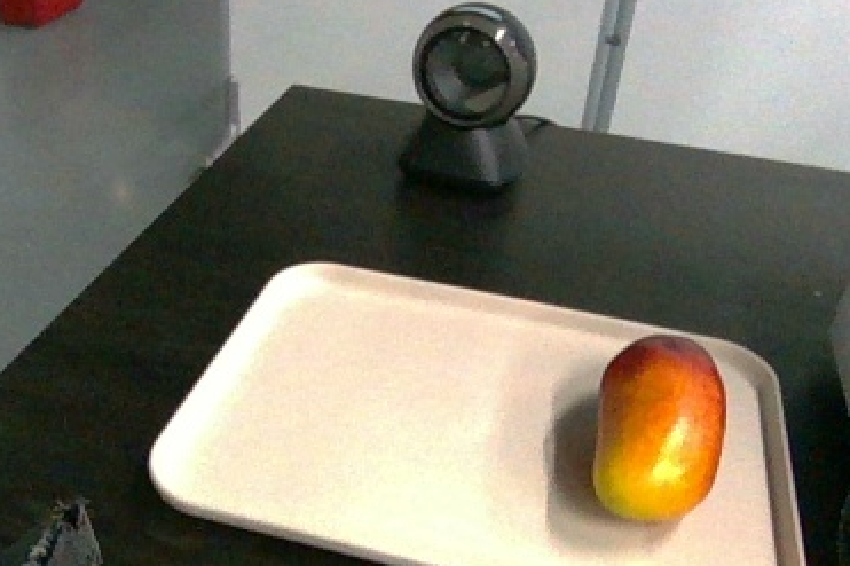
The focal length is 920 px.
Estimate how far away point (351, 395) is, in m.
0.502
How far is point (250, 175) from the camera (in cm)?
71.9
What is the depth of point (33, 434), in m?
0.464
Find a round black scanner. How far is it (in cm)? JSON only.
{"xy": [468, 95], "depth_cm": 68.7}
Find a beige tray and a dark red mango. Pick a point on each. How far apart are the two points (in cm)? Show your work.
Beige tray: pixel (383, 415), depth ≈ 49.0 cm
Dark red mango: pixel (658, 425), depth ≈ 41.7 cm
Gap in the image plane ≈ 12.5 cm
Depth gap = 49.0 − 41.7 = 7.3 cm
Straight-line distance = √(gap in the image plane² + depth gap²) = √(12.5² + 7.3²) = 14.5 cm
